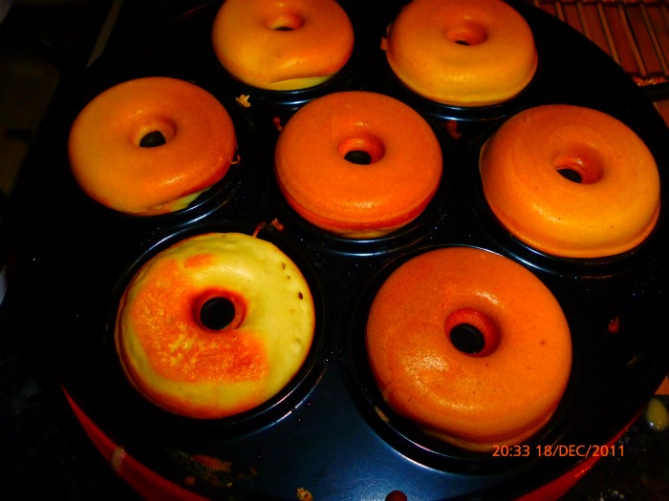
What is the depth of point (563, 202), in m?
0.22
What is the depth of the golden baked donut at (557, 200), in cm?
23.0
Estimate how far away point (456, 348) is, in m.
0.18
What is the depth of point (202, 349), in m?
0.20
